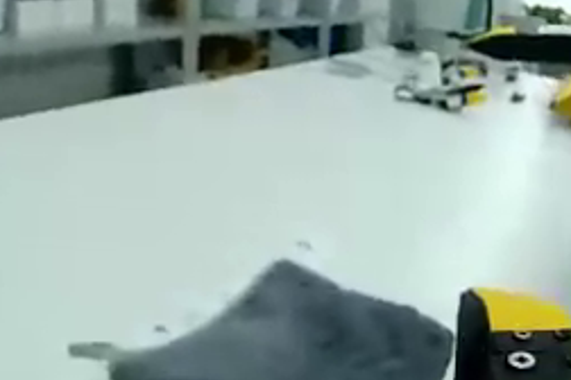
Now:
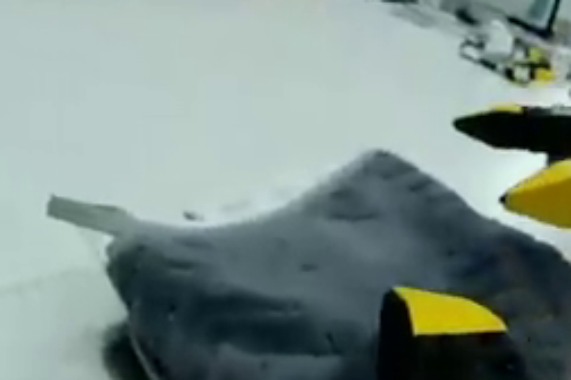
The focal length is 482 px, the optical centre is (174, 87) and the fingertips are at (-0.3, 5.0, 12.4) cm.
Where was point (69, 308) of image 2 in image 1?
out of view
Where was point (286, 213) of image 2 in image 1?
[219, 319]
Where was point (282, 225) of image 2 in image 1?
[212, 329]
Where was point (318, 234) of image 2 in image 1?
[236, 330]
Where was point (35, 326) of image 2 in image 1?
out of view
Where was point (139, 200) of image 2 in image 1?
[122, 326]
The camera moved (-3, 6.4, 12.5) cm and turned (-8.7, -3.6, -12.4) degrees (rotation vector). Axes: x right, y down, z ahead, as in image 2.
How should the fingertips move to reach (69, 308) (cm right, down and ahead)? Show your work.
Match in image 1: out of view, so can't triangulate
Depth by eye ≈ 18.2 cm
Right of the camera ≈ -4.4 cm
Down from the camera ≈ 9.2 cm
From the fingertips = (right, down, depth) - fingertips = (-4.4, 9.2, 18.2) - (-0.3, 5.0, 12.4) = (-4.1, 4.2, 5.8) cm
Between the fingers? no
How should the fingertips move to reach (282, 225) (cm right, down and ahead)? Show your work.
Match in image 1: (212, 329)
Lens distortion: too large to triangulate
Depth by eye ≈ 19.0 cm
Right of the camera ≈ 4.5 cm
Down from the camera ≈ 5.7 cm
From the fingertips = (right, down, depth) - fingertips = (4.5, 5.7, 19.0) - (-0.3, 5.0, 12.4) = (4.8, 0.7, 6.6) cm
Between the fingers? no
